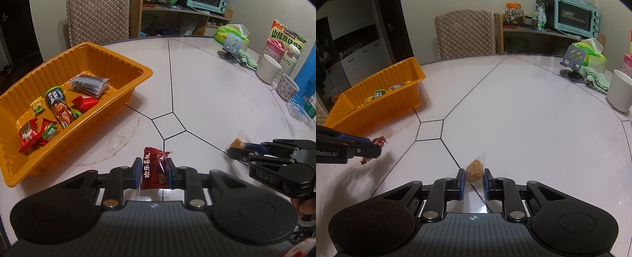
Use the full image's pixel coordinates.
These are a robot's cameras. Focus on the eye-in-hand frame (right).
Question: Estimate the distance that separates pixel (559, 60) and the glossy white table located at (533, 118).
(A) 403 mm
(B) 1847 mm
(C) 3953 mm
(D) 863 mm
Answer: A

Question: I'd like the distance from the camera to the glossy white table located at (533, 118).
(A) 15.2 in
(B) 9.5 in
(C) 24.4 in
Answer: B

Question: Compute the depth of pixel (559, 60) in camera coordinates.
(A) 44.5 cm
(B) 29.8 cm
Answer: A

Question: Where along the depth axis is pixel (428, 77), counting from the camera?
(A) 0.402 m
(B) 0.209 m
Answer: A

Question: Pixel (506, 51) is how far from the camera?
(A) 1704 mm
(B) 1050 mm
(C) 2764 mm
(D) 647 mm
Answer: B

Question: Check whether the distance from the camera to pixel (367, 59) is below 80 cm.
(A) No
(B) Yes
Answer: A

